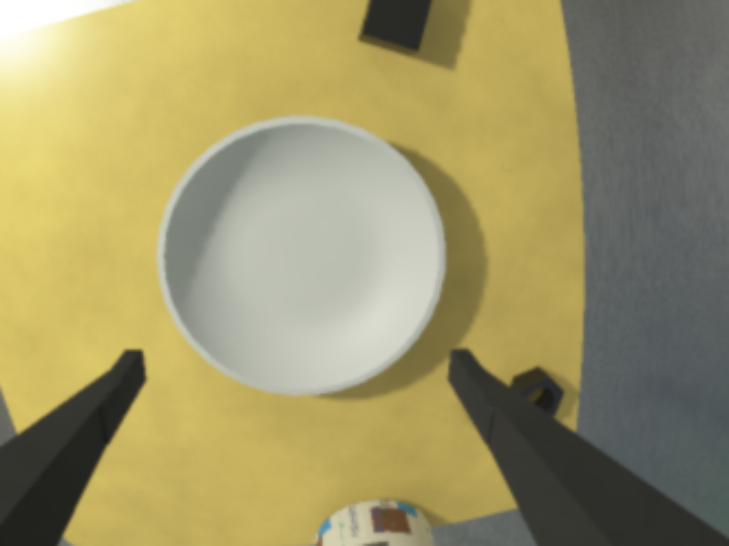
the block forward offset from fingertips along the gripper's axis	0.09 m
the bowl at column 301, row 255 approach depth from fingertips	0.10 m
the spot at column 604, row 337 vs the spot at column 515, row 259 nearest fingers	The spot at column 515, row 259
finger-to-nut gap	0.16 m
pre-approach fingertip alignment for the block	Right 0.04 m / up 0.11 m
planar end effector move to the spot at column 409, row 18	Right 0.05 m / up 0.11 m
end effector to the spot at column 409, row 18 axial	0.09 m
